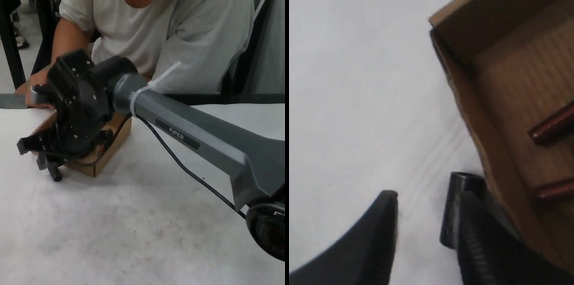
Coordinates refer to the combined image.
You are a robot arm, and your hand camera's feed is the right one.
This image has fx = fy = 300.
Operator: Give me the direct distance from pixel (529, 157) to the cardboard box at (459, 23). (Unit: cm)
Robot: 7.1
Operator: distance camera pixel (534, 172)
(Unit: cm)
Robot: 14.3
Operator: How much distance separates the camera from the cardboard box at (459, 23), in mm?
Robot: 130
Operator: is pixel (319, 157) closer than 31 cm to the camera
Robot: yep
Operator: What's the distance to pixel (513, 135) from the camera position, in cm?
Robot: 14.9
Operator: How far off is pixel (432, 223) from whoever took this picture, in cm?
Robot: 16.2
